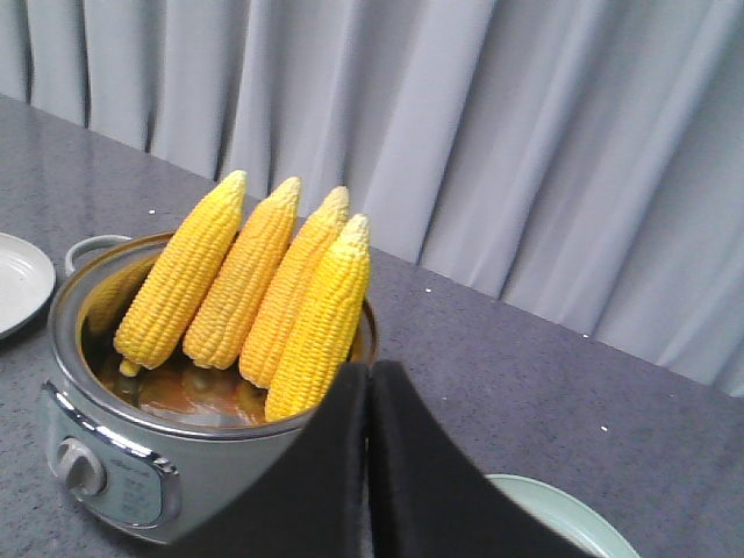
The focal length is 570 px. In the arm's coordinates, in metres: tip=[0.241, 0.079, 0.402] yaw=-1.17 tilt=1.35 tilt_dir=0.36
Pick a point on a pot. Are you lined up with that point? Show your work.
Pot: at (156, 448)
Going straight down, the gripper lands: below the image
Gap right in the image ≈ -0.089 m
Gap up in the image ≈ 0.140 m
Image right, in the arm's axes = (cos(yaw), sin(yaw)) = (cos(-1.17), sin(-1.17)) = (0.390, -0.921)
Image up, in the arm's axes = (-sin(yaw), cos(yaw)) = (0.921, 0.390)
Move = gap right × image right + gap up × image up = -0.089 × (0.390, -0.921) + 0.140 × (0.921, 0.390) = (0.094, 0.137) m
Goal = tip + move = (0.241, 0.079) + (0.094, 0.137) = (0.335, 0.216) m
Distance to move = √(0.094² + 0.137²) = 0.166 m
Lined up (within 0.02 m)? 0.166 ≥ 0.02, so no
